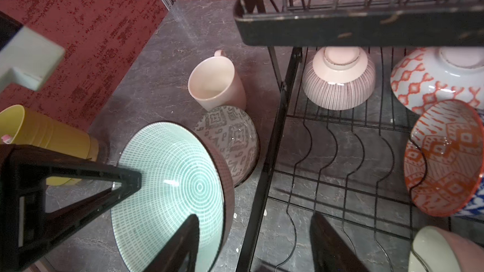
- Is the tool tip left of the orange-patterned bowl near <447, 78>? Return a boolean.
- True
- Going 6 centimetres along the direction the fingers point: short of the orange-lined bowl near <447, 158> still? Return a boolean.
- True
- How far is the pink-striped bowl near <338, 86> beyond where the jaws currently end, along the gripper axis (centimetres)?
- Roughly 19.9 centimetres ahead of the tips.
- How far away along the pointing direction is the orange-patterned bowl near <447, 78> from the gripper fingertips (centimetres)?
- 15.9 centimetres forward.
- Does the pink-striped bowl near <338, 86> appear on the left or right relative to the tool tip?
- My answer: right.
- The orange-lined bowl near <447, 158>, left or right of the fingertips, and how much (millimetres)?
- Roughly 245 millimetres right.
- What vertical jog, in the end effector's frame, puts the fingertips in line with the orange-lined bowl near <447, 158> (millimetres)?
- You'd move 58 millimetres down.
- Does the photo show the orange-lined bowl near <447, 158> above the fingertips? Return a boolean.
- True.
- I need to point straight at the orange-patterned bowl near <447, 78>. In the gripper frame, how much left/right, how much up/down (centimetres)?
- Shift 24.0 centimetres right and 2.7 centimetres up.
